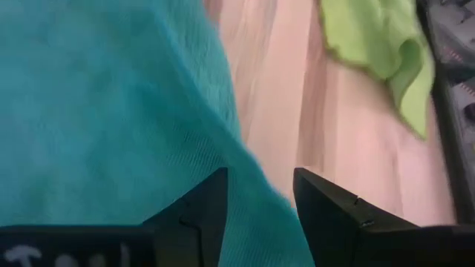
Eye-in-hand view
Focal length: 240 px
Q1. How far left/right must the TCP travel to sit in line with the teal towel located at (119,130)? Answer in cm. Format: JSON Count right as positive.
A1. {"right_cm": -7.7}

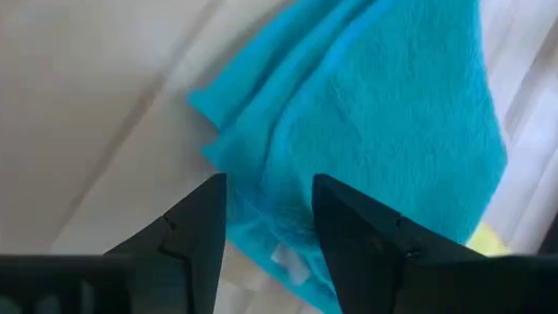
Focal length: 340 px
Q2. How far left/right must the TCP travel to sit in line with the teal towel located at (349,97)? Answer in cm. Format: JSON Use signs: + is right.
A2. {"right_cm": 3.4}

